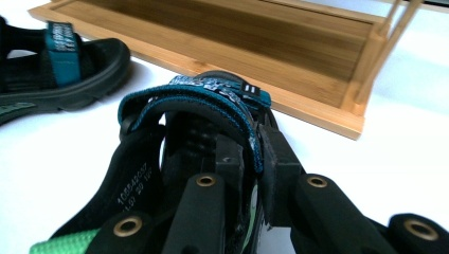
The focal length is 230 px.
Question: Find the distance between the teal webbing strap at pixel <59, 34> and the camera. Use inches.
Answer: about 7.7 inches

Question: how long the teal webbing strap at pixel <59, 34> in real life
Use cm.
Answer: about 5.4 centimetres

